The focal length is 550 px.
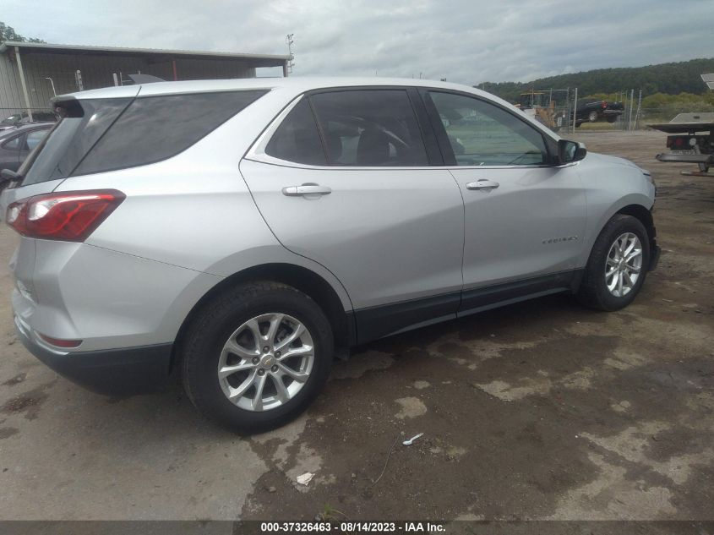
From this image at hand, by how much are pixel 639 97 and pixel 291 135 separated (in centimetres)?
3363

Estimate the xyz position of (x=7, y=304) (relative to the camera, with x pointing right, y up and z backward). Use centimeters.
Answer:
(-319, -34, -500)

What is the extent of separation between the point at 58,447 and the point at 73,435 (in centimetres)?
11

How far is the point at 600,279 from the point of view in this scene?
164 inches

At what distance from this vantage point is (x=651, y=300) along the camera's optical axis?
4.61m

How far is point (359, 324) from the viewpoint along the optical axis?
310cm

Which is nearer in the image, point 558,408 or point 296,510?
point 296,510

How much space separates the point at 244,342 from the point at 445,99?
6.51 feet

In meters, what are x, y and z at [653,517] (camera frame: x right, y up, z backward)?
(1.19, -1.01, -2.21)

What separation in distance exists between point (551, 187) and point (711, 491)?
6.84 feet

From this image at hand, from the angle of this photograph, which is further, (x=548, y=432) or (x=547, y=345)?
(x=547, y=345)

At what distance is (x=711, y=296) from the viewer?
466 centimetres

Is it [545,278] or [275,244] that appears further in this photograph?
[545,278]

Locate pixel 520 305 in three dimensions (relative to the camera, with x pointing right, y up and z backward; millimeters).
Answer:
(1388, -324, -4668)

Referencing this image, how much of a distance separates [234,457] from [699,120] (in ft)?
27.0

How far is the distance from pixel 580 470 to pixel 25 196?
2801 millimetres

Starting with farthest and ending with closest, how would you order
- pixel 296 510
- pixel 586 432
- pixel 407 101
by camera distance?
pixel 407 101 → pixel 586 432 → pixel 296 510

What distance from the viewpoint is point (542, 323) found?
13.9ft

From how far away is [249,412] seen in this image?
276 cm

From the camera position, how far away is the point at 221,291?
2.62m

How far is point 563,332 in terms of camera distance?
4.04 m

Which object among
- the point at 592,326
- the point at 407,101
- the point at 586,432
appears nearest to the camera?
the point at 586,432

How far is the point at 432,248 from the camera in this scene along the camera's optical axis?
3232 mm
